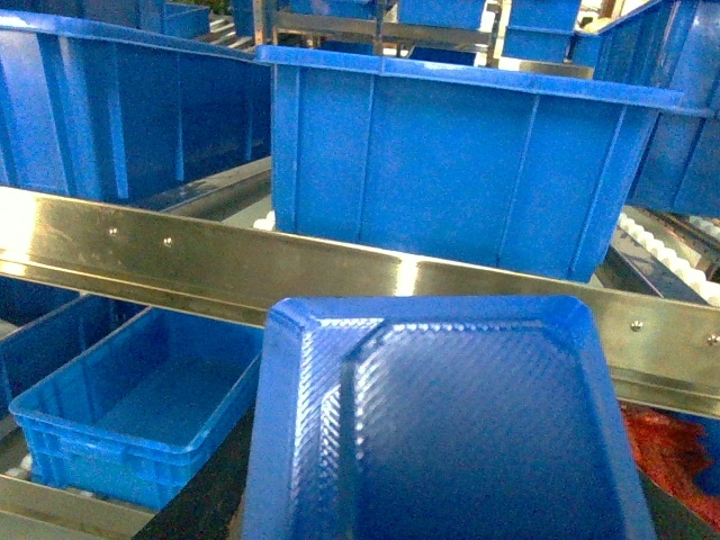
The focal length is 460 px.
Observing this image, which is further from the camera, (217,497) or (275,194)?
(275,194)

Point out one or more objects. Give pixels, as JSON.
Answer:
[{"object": "empty blue bin", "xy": [135, 411]}]

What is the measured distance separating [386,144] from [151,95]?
249 millimetres

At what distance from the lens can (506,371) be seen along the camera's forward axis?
0.238ft

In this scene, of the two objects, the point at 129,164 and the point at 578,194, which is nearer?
the point at 578,194

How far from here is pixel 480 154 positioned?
0.380m

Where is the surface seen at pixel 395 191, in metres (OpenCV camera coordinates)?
(0.023, -0.080, 0.409)

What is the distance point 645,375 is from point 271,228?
36.7 cm

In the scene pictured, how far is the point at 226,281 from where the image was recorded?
1.390 ft

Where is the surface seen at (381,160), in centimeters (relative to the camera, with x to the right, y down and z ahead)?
(1.0, -10.6, 39.8)

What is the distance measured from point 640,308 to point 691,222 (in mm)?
561

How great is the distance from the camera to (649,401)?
1.263 ft

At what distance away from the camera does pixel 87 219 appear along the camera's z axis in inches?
16.70

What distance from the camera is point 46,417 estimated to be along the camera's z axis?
0.697 meters

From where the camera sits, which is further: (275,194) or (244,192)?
(244,192)

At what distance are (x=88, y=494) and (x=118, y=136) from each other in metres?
0.635

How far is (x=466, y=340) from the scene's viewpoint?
0.076 meters

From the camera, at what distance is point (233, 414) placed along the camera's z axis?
2.563ft
